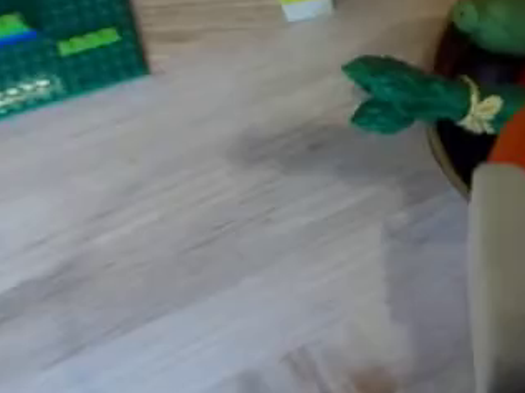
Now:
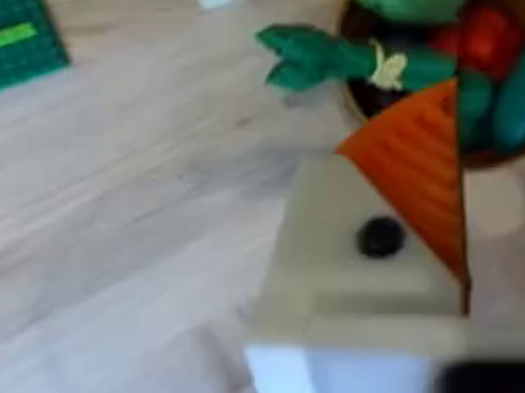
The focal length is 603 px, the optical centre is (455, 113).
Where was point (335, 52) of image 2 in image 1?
[427, 91]
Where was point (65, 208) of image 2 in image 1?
[131, 225]
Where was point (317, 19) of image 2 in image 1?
[405, 41]
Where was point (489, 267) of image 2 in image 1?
out of view
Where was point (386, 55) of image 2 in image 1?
[481, 97]
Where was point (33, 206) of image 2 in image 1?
[100, 221]
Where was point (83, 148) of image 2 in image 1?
[153, 162]
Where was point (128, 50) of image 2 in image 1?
[204, 61]
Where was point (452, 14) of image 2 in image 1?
out of view
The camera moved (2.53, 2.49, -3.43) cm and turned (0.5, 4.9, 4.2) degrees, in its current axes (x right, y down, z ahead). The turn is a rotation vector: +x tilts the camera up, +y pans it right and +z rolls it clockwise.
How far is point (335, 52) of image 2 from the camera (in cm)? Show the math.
In image 1: (427, 91)
Lens distortion: small
Without the rotation = (427, 91) rotated by (-0.5, -4.9, -4.2) degrees = (374, 100)
Disparity in y = 100 - 52 = 48 px
Pixels from centre = 100 - 113 = -13 px
Depth = (focal length × move down - pixels from centre × move ahead) / disparity = (603 × 2.49 - (-13) × (-3.43)) / 48 = (1501.47 - 44.59) / 48 = 1456.88 / 48 = 30.4 cm
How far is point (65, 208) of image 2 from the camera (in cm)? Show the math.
In image 1: (131, 225)
Lens distortion: small
Without the rotation = (131, 225) rotated by (-0.5, -4.9, -4.2) degrees = (71, 263)
Disparity in y = 263 - 208 = 55 px
Pixels from centre = 263 - 113 = 150 px
Depth = (focal length × move down - pixels from centre × move ahead) / disparity = (603 × 2.49 - 150 × (-3.43)) / 55 = (1501.47 - (-514.5)) / 55 = 2015.97 / 55 = 36.7 cm
